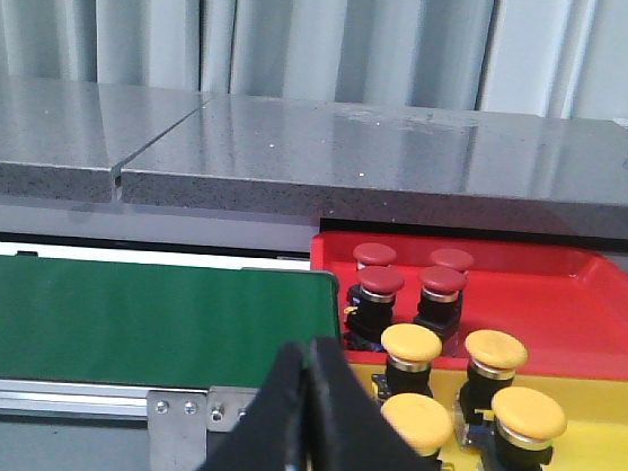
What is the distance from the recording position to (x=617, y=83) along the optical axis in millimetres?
1165

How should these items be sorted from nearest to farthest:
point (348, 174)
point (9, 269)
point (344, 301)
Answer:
point (9, 269), point (344, 301), point (348, 174)

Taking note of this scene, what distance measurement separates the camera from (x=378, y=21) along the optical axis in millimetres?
1191

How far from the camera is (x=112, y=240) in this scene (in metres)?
0.637

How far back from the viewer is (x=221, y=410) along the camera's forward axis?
0.308 m

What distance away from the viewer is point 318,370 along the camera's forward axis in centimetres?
9.7

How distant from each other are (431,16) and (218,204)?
2.596ft

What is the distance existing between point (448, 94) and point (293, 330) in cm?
98.7

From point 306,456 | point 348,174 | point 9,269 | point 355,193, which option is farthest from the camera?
point 348,174

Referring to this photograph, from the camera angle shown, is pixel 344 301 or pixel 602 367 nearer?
pixel 602 367

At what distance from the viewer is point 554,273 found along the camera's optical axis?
0.628 metres

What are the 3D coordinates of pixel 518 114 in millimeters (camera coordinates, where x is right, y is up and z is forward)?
(423, 251, 1164)

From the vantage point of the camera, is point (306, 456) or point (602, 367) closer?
point (306, 456)

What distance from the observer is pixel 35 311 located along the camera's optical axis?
1.211 ft

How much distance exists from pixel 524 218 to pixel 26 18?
1082mm

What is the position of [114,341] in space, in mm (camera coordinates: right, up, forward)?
(-123, -66, 343)

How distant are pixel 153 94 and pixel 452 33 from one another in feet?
2.079

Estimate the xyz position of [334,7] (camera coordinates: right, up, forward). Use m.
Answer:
(0.041, 0.468, 1.141)

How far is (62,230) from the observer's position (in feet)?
2.072

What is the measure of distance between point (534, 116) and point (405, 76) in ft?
0.915

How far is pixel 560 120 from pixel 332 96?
0.465m

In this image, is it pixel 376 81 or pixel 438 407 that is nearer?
pixel 438 407

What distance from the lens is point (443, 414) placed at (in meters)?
0.299
